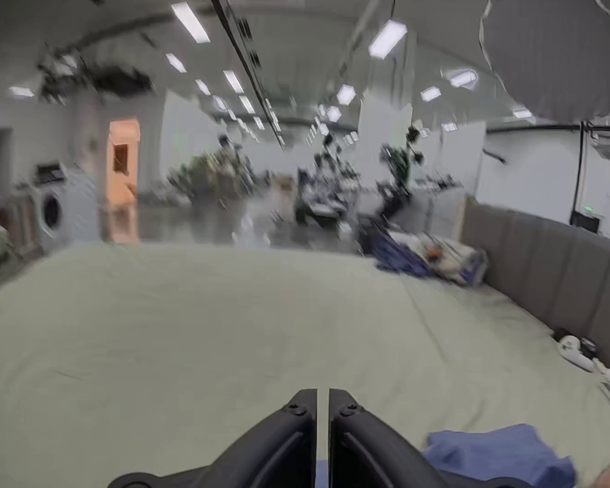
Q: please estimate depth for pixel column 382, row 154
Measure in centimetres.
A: Looks like 587.0 centimetres.
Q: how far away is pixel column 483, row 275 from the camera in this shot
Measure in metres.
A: It's roughly 0.960 metres from the lens.
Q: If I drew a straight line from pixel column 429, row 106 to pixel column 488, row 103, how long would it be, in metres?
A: Approximately 2.005 metres.
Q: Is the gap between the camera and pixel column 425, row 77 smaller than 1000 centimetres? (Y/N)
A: Y
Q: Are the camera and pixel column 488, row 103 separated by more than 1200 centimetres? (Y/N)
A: N
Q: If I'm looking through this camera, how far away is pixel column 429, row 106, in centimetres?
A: About 662.8 centimetres from the camera.
